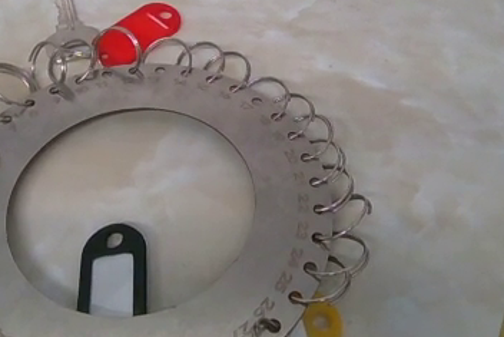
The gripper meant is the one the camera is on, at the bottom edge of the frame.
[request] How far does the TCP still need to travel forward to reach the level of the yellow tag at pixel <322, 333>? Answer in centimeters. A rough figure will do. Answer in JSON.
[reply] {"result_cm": 6}
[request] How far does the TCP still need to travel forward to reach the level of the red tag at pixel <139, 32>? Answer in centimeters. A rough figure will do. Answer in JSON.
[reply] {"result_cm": 18}
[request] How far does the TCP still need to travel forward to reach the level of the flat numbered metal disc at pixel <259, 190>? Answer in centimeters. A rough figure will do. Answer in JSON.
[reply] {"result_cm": 10}
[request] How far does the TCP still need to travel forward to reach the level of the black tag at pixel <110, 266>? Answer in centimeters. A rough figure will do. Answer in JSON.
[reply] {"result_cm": 8}
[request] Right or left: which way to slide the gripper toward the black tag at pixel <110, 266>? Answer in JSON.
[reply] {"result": "left"}
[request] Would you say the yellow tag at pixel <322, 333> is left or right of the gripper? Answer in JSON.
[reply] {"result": "right"}
